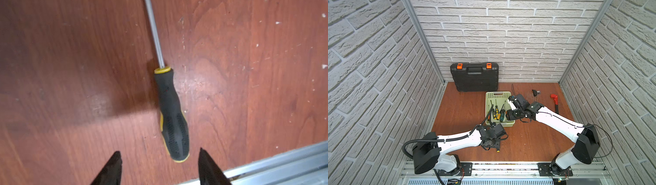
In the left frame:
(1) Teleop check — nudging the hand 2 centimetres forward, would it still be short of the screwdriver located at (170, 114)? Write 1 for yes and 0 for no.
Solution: 1
